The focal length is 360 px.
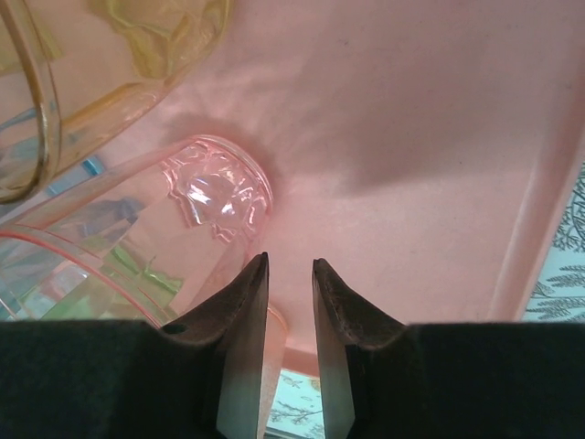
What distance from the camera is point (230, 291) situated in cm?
10.3

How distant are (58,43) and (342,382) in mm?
77

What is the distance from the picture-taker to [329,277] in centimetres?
11.5

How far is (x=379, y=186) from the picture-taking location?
152 mm

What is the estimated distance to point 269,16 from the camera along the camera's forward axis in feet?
0.417

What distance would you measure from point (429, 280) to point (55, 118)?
160mm

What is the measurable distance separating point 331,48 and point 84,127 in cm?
8.7

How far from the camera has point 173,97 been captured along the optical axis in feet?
0.531

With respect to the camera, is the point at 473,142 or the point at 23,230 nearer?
the point at 23,230

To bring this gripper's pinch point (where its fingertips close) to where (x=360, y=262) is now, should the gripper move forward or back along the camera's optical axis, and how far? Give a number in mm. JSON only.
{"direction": "forward", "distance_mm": 32}

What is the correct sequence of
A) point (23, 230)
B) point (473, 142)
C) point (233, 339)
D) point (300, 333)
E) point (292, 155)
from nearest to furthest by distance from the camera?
point (233, 339) < point (23, 230) < point (473, 142) < point (292, 155) < point (300, 333)

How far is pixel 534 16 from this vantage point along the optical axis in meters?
0.102

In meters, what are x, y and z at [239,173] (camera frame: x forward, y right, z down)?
(0.168, -0.025, -0.021)

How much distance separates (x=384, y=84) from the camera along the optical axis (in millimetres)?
127

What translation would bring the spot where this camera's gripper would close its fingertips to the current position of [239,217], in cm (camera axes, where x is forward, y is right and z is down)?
(2.2, -2.4, -2.0)

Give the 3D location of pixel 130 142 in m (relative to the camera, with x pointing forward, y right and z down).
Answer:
(0.188, -0.086, -0.040)

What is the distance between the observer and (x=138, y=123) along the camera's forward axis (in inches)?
7.03

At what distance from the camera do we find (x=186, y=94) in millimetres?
159

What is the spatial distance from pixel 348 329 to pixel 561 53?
0.103 m

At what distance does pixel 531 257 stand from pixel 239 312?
123 millimetres

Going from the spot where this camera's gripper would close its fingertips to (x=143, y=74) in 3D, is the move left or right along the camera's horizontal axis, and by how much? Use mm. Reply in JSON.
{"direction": "left", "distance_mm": 36}

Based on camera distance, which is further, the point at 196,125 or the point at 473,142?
the point at 196,125

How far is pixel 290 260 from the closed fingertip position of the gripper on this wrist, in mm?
49

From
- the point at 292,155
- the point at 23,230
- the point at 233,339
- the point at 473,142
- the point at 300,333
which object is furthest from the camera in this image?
the point at 300,333

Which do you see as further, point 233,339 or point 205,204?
point 205,204

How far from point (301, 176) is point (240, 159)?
2.9 centimetres

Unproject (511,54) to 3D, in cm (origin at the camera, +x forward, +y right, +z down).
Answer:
(10.9, 6.7, -5.0)
